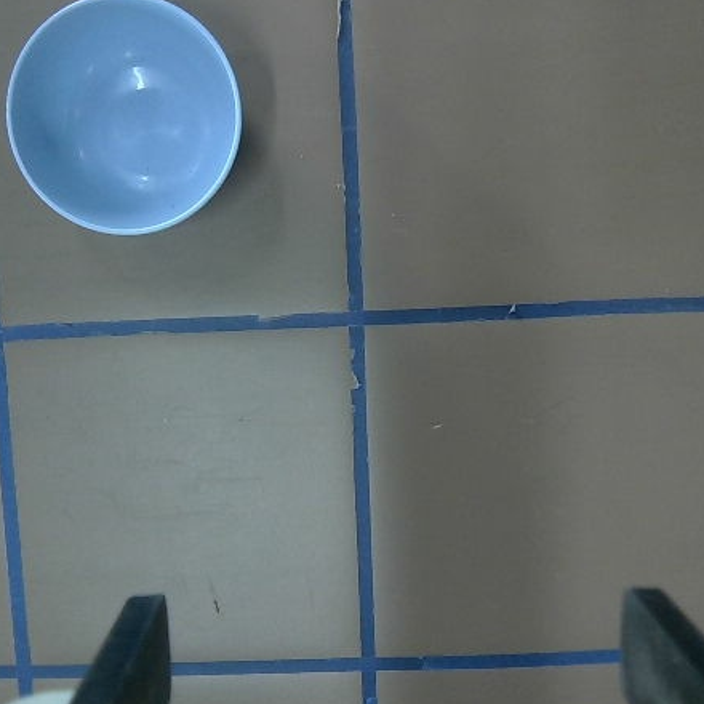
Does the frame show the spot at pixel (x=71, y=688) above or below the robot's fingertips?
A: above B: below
B
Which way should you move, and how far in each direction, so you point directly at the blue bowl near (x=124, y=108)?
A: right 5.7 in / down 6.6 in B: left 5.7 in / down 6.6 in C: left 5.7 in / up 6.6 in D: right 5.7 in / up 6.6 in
C
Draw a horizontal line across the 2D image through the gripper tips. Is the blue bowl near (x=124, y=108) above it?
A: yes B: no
A
